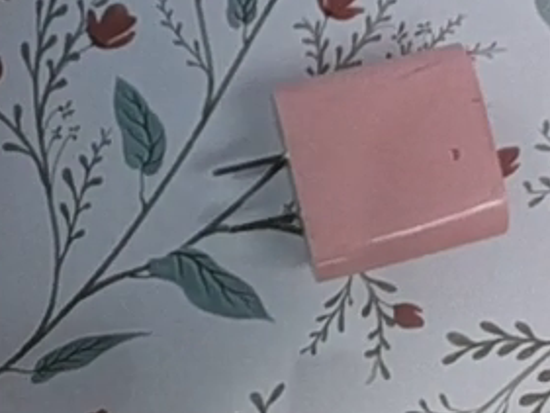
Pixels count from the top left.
measured depth of the surface at (333, 323) = 0.157 m
real distance the pink cube plug at (388, 161) to the surface at (472, 370) = 0.063 m
range to the surface at (472, 370) = 0.158 m
farther of the surface at (392, 24) and the surface at (316, 114) = The surface at (392, 24)
camera-to-pink cube plug at (388, 161) distance = 0.131 m
the surface at (130, 149) distance from lens = 0.156 m
the surface at (30, 394) depth from viewpoint = 0.156 m
